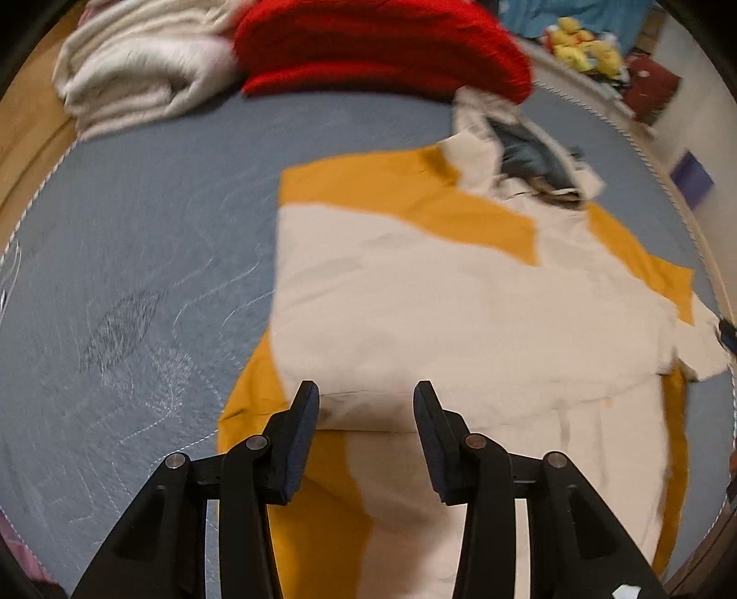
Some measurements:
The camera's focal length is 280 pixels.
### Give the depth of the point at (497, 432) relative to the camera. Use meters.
0.195 meters

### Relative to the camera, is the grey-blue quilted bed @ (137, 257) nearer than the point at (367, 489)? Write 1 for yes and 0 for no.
0

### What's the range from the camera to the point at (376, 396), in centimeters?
19.2 centimeters

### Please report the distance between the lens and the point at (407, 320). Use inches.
8.7 inches

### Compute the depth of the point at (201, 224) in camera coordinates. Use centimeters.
27.3 centimeters

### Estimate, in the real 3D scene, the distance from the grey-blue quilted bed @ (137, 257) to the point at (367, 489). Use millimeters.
338 millimeters

